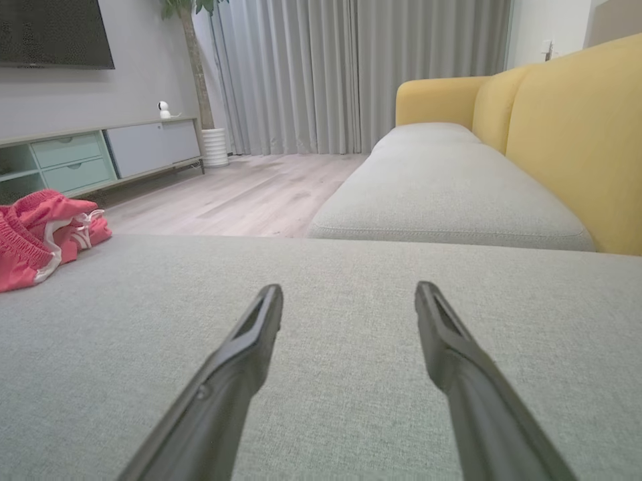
Question: Where along the depth axis is the surface at (274, 204), counting from the camera? No need to be exact.
Answer: About 206 cm from the camera.

Question: Which lies at a shorter distance from the camera: the surface at (408, 108) or the surface at (22, 161)?
Answer: It looks like the surface at (22, 161) is nearer.

Question: The surface at (408, 108) from the surface at (11, 114), distance? No need to be exact.
Answer: 263 cm or so.

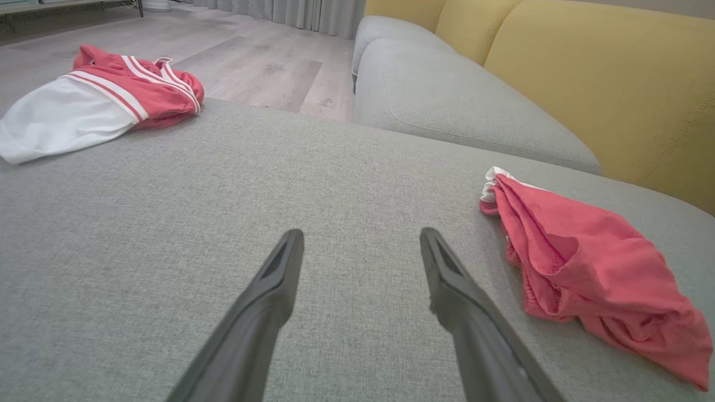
Question: Where along the depth axis is the surface at (334, 245), counting from the camera? No need to be exact.
Answer: About 22 cm from the camera.

Question: Which lies at a shorter distance from the camera: the surface at (230, 15) or the surface at (188, 76)?
Answer: It looks like the surface at (188, 76) is nearer.

Question: The surface at (171, 8) from the surface at (230, 15), distance? No need to be exact.
Answer: 55 cm or so.

